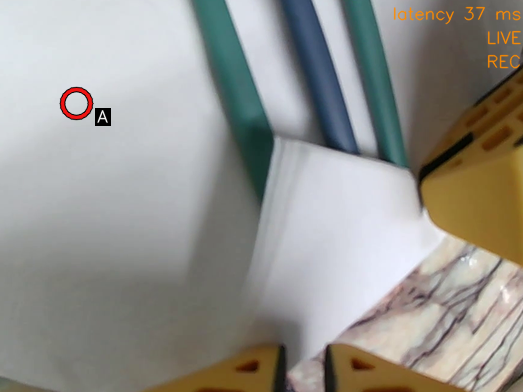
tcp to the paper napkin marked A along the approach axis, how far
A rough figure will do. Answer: 9 mm
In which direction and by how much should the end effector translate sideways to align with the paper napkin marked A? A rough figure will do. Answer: 41 mm to the left
